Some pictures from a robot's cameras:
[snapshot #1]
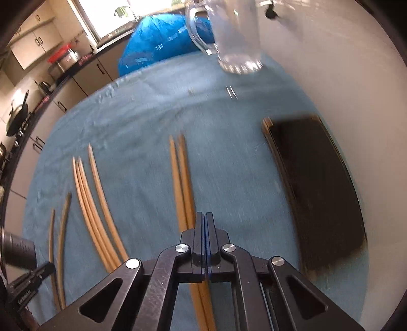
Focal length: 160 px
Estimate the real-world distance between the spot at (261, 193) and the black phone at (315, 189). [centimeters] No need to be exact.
approx. 5 centimetres

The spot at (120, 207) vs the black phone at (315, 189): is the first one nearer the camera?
nope

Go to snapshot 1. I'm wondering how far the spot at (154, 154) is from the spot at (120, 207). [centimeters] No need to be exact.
approx. 7 centimetres

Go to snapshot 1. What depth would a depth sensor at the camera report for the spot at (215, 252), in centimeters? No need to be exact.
approx. 8 centimetres

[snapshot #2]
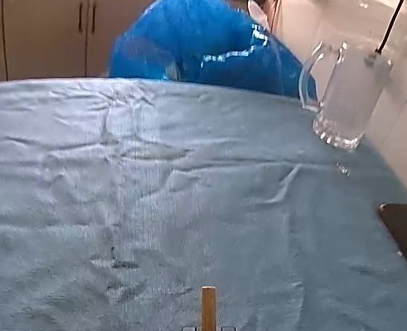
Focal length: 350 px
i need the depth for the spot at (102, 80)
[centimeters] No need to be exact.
approx. 53 centimetres

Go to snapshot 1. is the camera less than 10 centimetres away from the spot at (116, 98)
nope

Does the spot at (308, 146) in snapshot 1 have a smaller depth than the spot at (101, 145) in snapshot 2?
yep

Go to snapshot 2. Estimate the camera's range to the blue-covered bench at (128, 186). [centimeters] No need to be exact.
approx. 34 centimetres

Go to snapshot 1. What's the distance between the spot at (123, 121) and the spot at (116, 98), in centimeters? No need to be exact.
approx. 11 centimetres

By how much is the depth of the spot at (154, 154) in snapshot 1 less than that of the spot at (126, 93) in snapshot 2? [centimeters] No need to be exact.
33 centimetres

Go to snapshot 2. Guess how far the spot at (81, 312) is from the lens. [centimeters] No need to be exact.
approx. 22 centimetres

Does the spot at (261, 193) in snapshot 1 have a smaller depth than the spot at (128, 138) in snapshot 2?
yep

